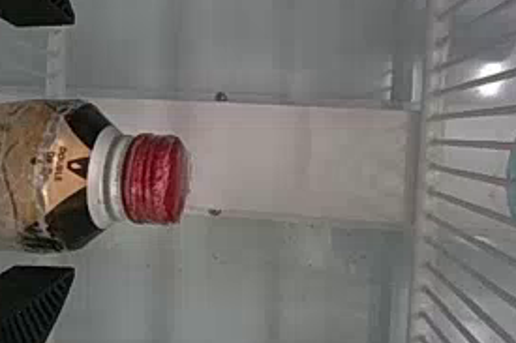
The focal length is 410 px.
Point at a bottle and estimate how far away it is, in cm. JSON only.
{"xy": [15, 177], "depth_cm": 14.6}
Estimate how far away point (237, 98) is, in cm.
32.5
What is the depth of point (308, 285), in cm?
32.1
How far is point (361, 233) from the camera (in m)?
0.315
